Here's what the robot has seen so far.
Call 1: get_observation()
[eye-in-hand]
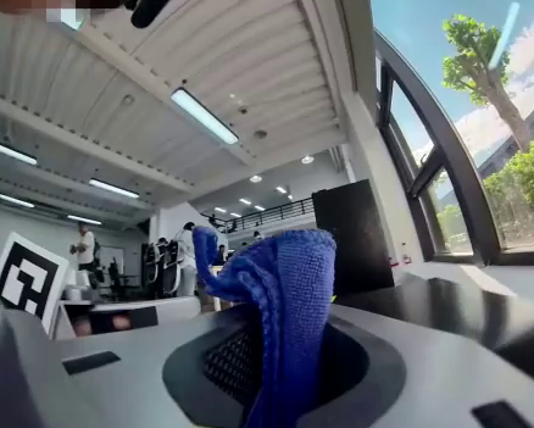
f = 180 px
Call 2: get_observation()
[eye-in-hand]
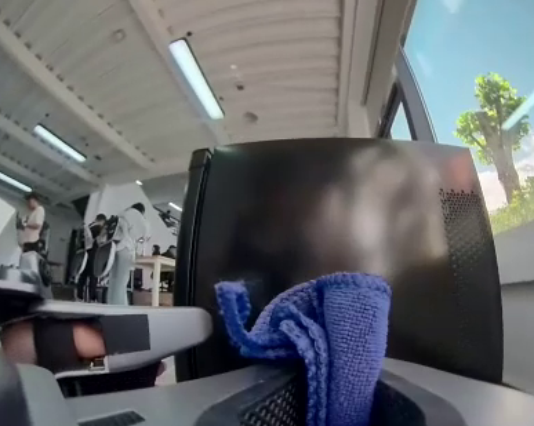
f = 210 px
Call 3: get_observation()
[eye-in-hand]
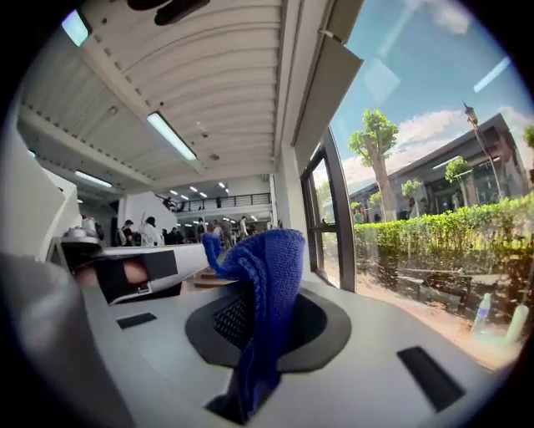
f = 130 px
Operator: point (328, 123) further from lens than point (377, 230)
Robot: Yes
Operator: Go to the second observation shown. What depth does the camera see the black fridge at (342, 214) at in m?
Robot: 0.20 meters
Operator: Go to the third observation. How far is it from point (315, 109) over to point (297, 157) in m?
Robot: 1.04 meters
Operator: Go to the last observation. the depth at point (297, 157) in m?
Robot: 2.11 meters
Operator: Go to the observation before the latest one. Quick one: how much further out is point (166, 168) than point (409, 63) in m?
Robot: 3.23 meters
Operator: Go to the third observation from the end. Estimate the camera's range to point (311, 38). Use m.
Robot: 1.59 meters
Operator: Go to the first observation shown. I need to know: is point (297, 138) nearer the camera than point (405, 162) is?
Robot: No
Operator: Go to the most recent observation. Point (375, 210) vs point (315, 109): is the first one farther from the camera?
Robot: No
